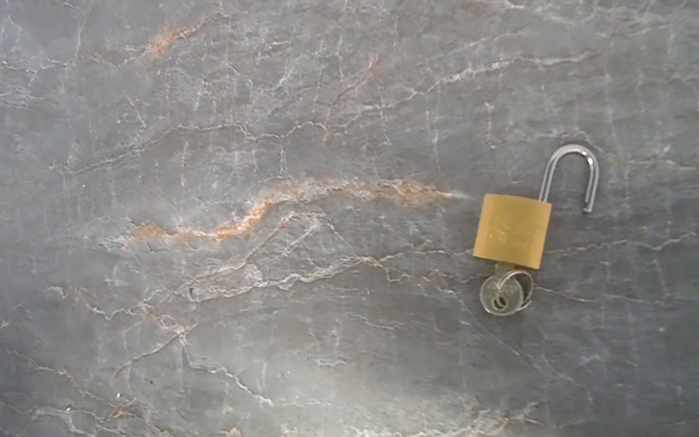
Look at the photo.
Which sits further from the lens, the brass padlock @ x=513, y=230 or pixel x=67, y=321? pixel x=67, y=321
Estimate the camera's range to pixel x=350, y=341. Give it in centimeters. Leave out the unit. 19.3
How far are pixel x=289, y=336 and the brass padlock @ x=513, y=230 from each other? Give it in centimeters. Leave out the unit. 10.4
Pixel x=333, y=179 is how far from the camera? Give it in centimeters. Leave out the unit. 21.1
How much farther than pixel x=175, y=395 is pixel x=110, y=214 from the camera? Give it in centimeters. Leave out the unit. 3.3
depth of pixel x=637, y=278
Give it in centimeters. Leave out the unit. 16.9
